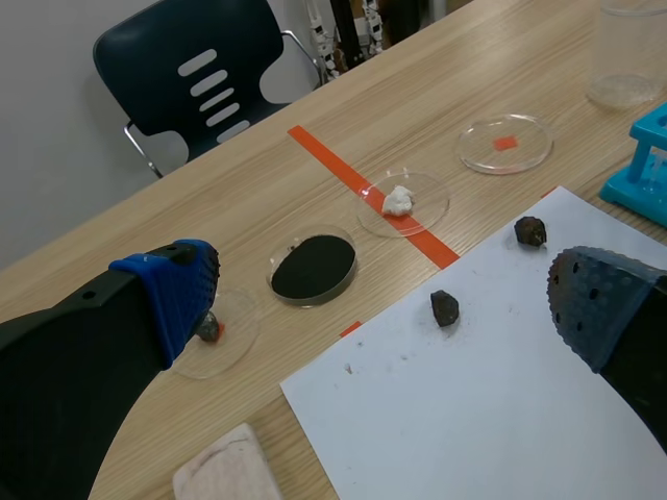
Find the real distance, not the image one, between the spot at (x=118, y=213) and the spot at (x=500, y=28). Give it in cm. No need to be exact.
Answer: 60 cm.
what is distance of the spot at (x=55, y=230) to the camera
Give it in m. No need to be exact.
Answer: 1.04 m.
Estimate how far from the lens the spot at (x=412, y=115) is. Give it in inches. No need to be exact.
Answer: 20 in.
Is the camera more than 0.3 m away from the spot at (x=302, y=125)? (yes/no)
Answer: Yes.
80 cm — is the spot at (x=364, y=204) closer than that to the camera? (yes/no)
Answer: Yes.
